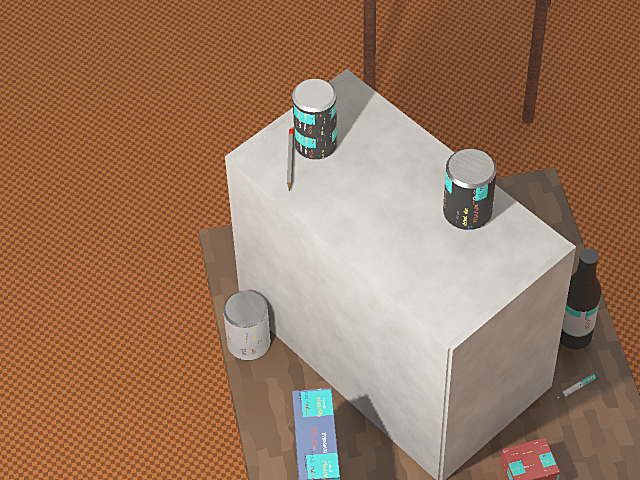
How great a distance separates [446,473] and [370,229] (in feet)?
1.474

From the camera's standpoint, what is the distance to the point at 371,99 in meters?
2.664

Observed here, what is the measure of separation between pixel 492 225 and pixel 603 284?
122.7cm

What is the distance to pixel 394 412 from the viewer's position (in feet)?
8.775

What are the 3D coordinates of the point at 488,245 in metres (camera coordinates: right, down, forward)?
(0.251, 0.008, 2.490)

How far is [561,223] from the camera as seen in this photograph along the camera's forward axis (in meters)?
3.006

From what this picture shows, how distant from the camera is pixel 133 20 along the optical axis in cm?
417.7

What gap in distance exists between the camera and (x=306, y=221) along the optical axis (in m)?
2.524

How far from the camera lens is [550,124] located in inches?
155.52

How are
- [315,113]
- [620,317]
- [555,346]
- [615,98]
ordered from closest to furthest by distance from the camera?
[315,113] < [555,346] < [620,317] < [615,98]

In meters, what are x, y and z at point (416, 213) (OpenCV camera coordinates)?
(0.146, -0.040, 2.528)

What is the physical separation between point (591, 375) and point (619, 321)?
83.7 cm

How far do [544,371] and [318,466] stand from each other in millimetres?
451

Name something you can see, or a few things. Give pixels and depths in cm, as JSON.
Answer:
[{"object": "can", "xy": [469, 189], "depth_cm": 242.3}, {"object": "bottle", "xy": [582, 302], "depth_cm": 273.6}]

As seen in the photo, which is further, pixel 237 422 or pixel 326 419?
pixel 237 422

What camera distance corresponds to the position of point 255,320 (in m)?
2.765

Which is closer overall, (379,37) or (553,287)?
(553,287)

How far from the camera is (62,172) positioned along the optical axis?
12.779 ft
